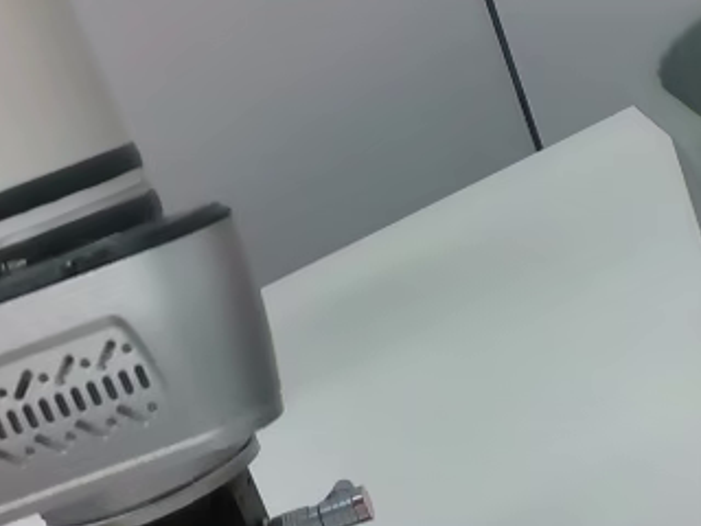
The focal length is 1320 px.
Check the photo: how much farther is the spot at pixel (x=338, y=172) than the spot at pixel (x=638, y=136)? Depth difference is 15.0 cm.
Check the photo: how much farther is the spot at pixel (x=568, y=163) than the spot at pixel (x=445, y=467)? Depth difference is 18.3 cm.
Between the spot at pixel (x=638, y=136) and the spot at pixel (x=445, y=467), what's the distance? Around 27.0 cm, point to point.
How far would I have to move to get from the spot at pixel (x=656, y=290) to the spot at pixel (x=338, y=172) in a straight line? Estimated: 32.9 cm.
